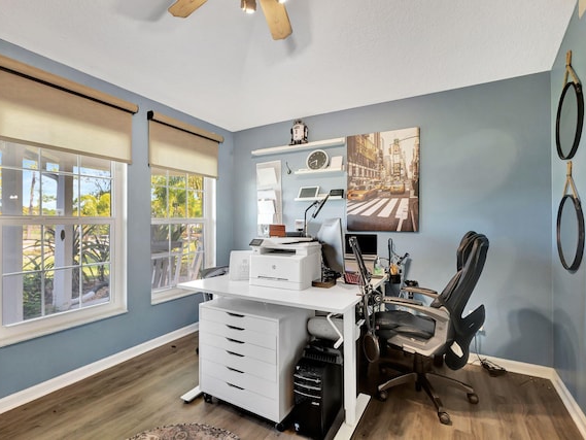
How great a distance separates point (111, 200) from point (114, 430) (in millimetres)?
1769

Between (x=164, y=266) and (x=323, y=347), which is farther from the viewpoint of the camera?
(x=164, y=266)

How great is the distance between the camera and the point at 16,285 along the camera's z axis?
200 centimetres

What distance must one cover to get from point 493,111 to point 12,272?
3.91 metres

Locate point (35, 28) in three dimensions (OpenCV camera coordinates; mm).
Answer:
(-1617, -1201, 1788)

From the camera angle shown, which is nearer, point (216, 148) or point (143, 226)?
point (143, 226)

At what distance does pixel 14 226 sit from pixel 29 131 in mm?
663

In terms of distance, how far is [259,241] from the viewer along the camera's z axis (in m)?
2.01

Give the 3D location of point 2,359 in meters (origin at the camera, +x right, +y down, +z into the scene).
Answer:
(-1.90, 0.91, 1.85)

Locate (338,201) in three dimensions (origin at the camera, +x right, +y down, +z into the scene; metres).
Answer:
(0.49, -0.20, 3.23)

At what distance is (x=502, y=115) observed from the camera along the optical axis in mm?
2548

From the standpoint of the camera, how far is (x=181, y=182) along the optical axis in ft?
10.7

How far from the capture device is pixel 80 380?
7.26ft

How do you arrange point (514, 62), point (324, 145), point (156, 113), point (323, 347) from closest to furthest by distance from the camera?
1. point (323, 347)
2. point (514, 62)
3. point (156, 113)
4. point (324, 145)

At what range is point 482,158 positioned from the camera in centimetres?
260

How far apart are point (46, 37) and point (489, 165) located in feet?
11.3

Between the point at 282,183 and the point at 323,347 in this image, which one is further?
the point at 282,183

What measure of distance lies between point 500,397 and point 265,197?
278 cm

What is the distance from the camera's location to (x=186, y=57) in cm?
224

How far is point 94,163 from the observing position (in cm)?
247

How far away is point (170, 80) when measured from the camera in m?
2.51

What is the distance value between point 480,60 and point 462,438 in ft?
8.34

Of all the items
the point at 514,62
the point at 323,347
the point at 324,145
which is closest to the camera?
the point at 323,347
